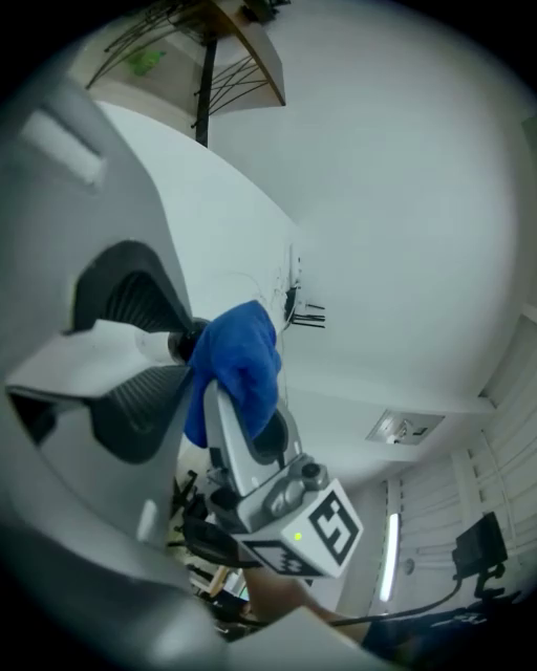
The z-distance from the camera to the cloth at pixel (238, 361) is 95 millimetres.
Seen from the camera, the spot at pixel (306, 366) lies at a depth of 1259 millimetres.
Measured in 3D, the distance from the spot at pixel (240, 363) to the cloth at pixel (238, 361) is 2 millimetres.
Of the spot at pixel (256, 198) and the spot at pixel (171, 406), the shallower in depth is the spot at pixel (171, 406).
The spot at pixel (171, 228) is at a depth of 189 millimetres.
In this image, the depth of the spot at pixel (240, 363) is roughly 96 millimetres.
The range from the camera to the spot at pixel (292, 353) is 1259 millimetres.
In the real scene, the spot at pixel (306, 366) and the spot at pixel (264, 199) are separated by 1123 millimetres, point to point.
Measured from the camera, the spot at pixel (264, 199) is 430 millimetres away.
